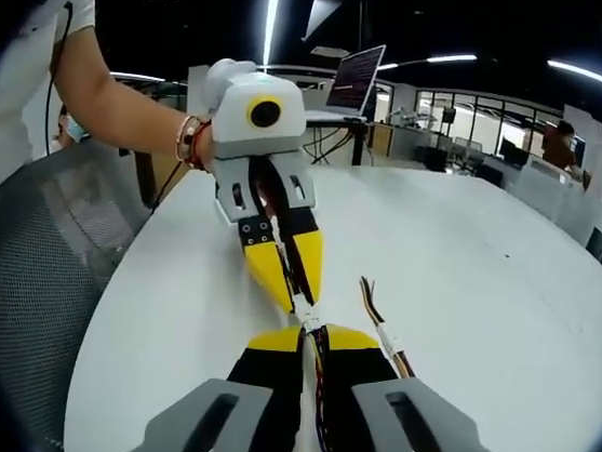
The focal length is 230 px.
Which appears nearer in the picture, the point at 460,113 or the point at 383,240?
the point at 383,240

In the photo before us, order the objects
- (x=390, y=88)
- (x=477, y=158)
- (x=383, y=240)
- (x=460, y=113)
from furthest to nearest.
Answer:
(x=390, y=88)
(x=460, y=113)
(x=477, y=158)
(x=383, y=240)

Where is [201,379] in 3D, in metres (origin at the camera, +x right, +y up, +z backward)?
(-0.074, -0.112, -0.128)

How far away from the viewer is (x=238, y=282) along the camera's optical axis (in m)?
0.22

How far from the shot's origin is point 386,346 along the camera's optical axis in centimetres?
16.2

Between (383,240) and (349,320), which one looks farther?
(383,240)

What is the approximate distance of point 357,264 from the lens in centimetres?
25.9

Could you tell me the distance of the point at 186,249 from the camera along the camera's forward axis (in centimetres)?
26.6

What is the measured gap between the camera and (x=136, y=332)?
15.0 cm

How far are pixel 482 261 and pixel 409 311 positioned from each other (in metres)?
0.19

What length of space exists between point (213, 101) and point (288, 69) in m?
6.60

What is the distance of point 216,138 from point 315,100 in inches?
236.37

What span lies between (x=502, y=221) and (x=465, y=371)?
47.6 cm

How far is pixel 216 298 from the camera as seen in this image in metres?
0.20

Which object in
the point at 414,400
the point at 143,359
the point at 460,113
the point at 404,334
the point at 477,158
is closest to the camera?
the point at 414,400

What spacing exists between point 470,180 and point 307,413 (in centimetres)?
99.7

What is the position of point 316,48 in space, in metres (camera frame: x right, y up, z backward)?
(0.316, 4.193, -4.182)

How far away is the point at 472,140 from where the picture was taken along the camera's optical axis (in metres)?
4.33

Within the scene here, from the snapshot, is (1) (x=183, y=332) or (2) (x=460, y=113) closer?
(1) (x=183, y=332)

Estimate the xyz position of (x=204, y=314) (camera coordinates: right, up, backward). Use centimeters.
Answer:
(-8.8, -8.0, -18.4)

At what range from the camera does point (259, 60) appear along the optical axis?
494.5cm

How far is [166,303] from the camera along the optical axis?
0.19 meters

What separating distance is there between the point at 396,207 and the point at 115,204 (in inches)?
19.58
